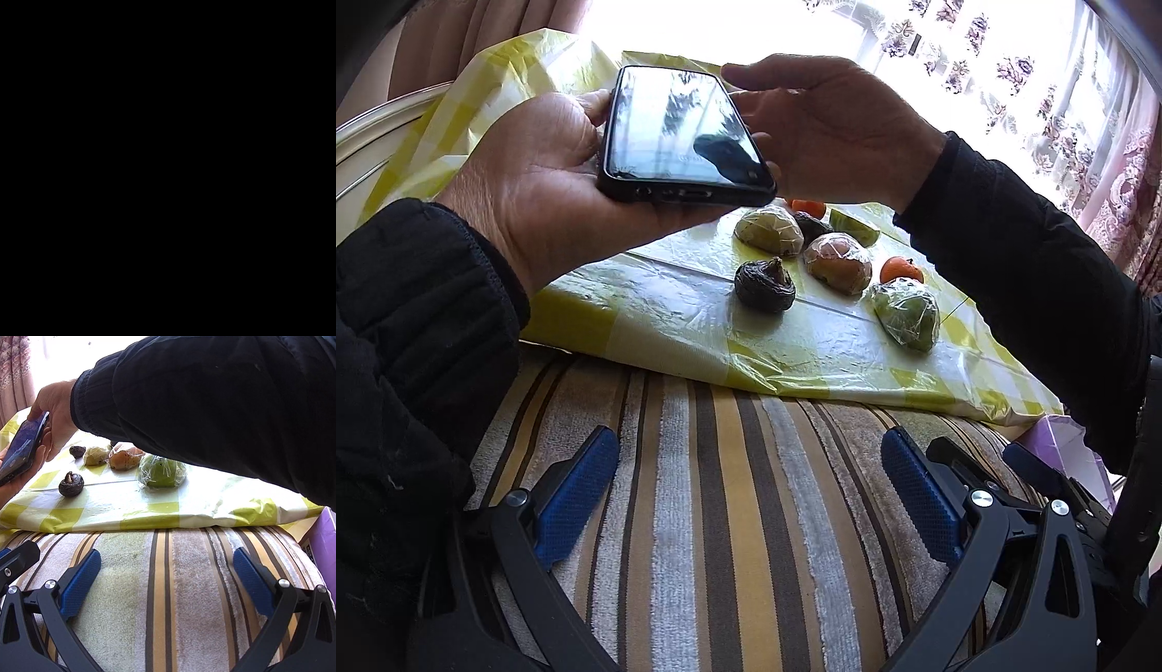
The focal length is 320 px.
Q1. is the camera less than 30 inches away from the orange mandarin at <901, 270>
A1. yes

Q2. The plastic-wrapped green fruit at <907, 316> vs the yellow-checked plastic sheet at <671, 310>: is the first one farther from the camera?
A2. yes

Q3. camera to the wrapped brownish fruit at <838, 262> longer than camera to the dark wrinkled fruit at <765, 285>?
A3. yes

Q4. Looking at this photo, what's the depth of point <868, 286>?
A4. ~11.0 inches

Q5. From where this photo was taken, how far away is point <810, 550>?
A5. ~3.8 inches

